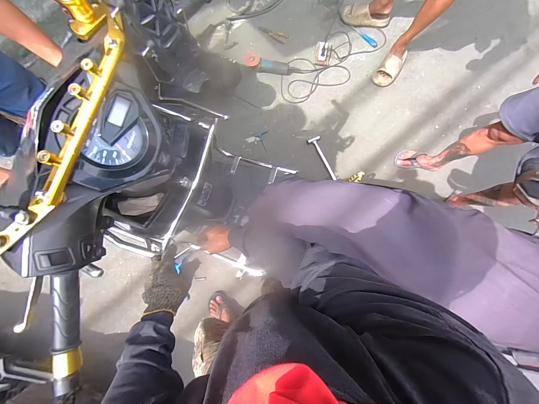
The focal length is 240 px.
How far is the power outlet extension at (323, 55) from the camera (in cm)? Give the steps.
Edges: (324, 41), (321, 65)
Real size across the view ~ 14.7 cm
Apparent size = sqrt((324 - 321)**2 + (65 - 41)**2) = 24 px
Distance from the camera = focal length * real size / apparent size = 240 * 14.7 / 24 = 147.0 cm
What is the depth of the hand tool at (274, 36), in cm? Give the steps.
Edges: (258, 27), (286, 40)
Real size across the view ~ 19.2 cm
Apparent size = sqrt((286 - 258)**2 + (40 - 27)**2) = 31 px
Distance from the camera = focal length * real size / apparent size = 240 * 19.2 / 31 = 148.6 cm
